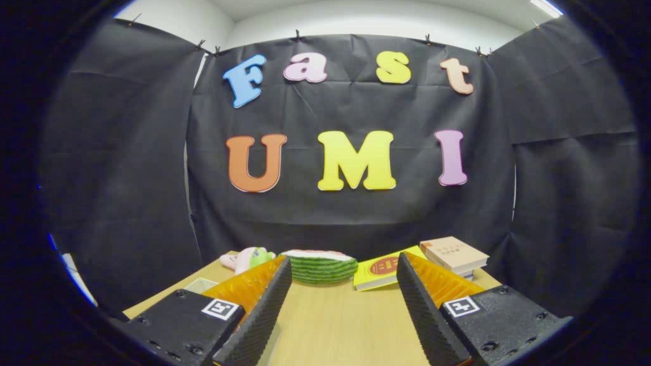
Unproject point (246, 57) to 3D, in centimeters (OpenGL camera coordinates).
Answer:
(-51.7, 88.6, -95.0)

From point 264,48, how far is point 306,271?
4.456ft

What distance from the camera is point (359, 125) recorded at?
3.020 ft

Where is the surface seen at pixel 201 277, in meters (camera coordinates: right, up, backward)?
(-0.493, -0.426, -0.594)

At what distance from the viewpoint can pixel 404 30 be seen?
0.860m

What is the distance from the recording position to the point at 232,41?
0.991 m

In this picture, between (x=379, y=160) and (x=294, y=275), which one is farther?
(x=379, y=160)

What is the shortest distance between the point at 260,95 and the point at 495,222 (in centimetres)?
153.6

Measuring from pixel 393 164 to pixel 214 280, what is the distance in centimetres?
96.3

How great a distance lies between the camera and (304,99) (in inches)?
36.81

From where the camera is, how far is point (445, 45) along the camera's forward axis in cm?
82.2

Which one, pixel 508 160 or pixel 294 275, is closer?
pixel 294 275

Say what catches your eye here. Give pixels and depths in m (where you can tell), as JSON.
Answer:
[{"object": "storage box", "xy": [201, 286]}, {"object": "wooden table", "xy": [340, 336]}, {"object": "watermelon-slice toy", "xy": [320, 266], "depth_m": 0.632}, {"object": "tan box", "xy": [454, 255], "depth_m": 0.580}, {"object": "yellow book", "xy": [379, 271], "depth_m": 0.642}, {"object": "plush toy", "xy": [247, 258], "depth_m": 0.663}]

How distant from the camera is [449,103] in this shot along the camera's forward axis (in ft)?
2.797

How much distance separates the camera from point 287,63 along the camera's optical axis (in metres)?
0.939

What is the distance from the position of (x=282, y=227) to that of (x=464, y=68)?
147.0 cm

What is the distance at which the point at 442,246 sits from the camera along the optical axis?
684 millimetres
